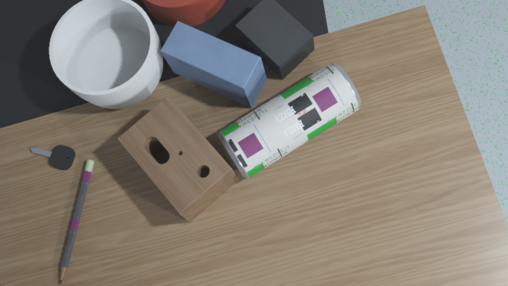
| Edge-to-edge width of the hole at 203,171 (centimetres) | 1.2 cm |
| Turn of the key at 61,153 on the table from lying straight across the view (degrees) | 17° |
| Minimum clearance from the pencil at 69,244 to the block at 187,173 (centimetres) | 3.9 cm |
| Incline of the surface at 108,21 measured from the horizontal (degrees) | 81° |
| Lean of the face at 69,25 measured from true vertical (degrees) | 1° |
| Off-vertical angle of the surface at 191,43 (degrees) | 90° |
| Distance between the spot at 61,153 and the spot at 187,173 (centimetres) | 15.4 cm |
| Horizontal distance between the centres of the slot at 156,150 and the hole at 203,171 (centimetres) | 5.0 cm |
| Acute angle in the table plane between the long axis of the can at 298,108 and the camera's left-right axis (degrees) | 31° |
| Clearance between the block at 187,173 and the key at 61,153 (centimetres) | 5.9 cm |
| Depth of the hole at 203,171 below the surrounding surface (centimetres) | 2.0 cm |
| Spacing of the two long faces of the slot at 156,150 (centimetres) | 1.4 cm |
